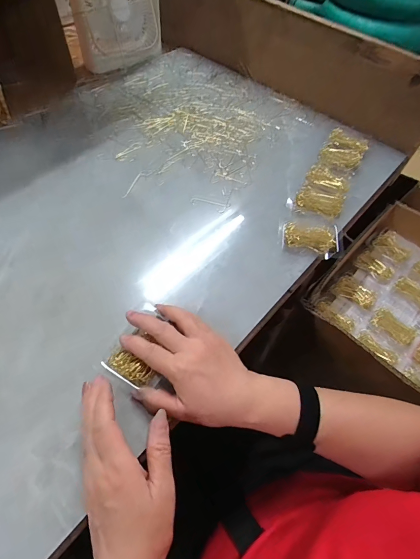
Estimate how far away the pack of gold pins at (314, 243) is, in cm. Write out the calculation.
Edges: (283, 238), (339, 243)
True size ~ 8.2 cm
Size in the image = sqrt((339 - 283)**2 + (243 - 238)**2) = 56 px
Focal length ~ 320 px
Depth = focal length * true size / size in the image = 320 * 8.2 / 56 = 46.9 cm
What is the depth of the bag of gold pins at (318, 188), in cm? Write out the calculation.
Edges: (324, 166), (308, 212)
True size ~ 7.9 cm
Size in the image = sqrt((324 - 308)**2 + (212 - 166)**2) = 49 px
Depth = focal length * true size / size in the image = 320 * 7.9 / 49 = 51.6 cm
